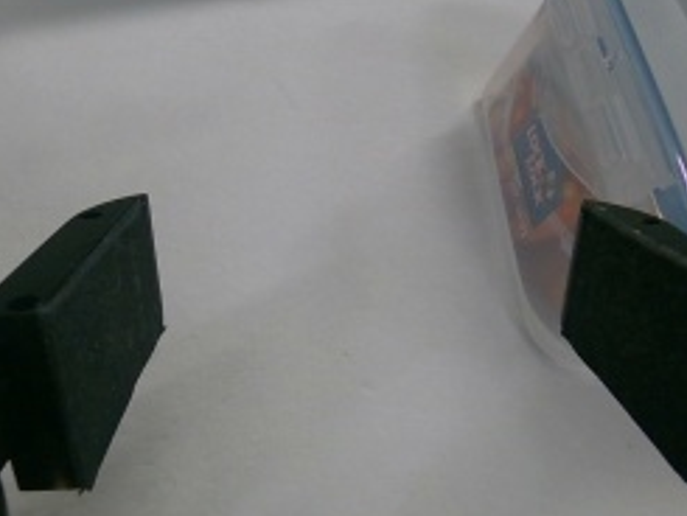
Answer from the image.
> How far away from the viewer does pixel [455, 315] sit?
7.0 inches
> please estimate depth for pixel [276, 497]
5.3 inches
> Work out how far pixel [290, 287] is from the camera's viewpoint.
6.4 inches
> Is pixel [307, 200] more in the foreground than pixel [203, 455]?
No
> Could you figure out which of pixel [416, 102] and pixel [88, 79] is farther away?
Pixel [416, 102]
